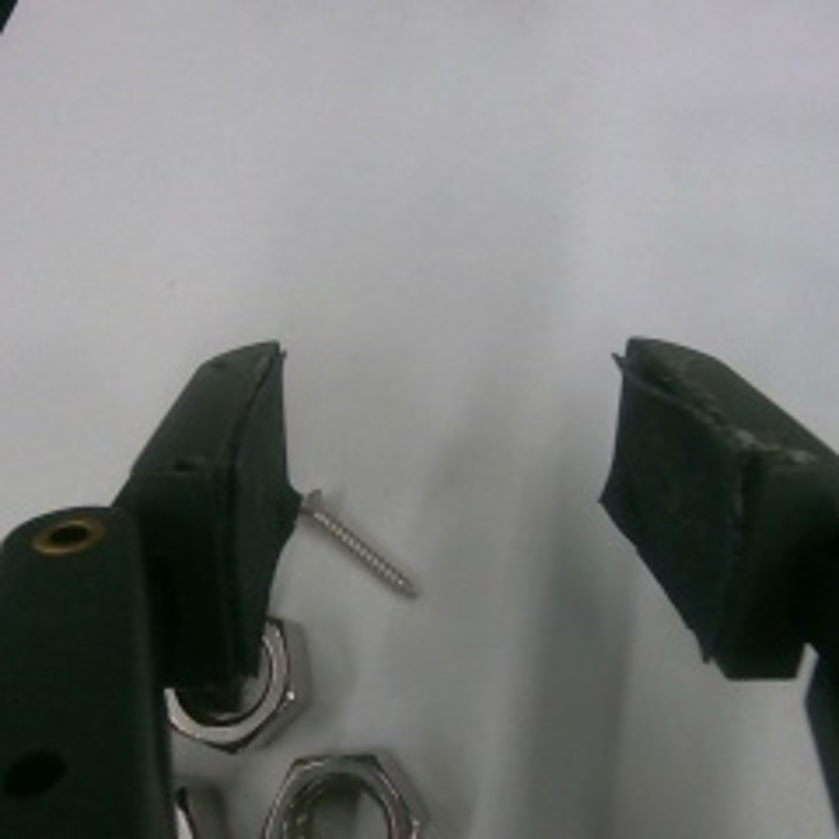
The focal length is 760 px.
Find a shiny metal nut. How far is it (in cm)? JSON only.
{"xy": [277, 690], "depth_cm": 11.1}
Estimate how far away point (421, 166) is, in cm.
15.3
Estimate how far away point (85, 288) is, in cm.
15.5
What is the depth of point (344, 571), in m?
0.125
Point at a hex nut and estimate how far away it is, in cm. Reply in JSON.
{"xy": [194, 795], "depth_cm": 11.5}
